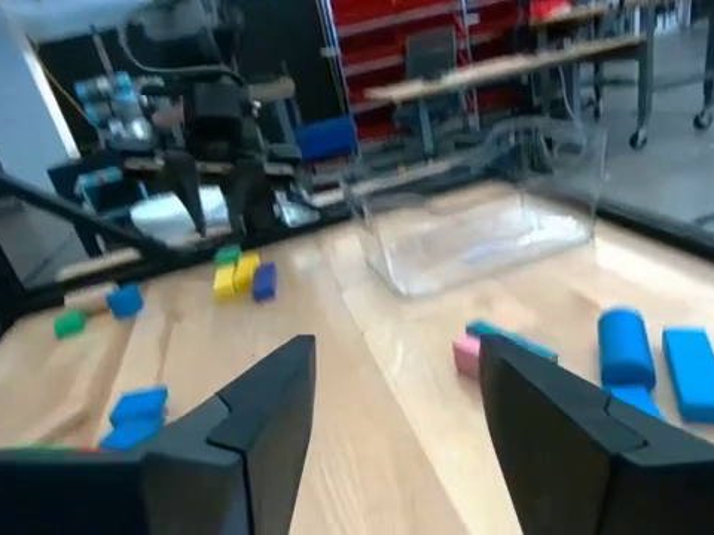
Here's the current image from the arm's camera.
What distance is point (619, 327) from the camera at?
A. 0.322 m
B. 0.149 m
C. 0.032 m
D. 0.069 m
A

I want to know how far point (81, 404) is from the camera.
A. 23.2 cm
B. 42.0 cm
B

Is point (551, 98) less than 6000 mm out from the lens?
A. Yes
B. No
A

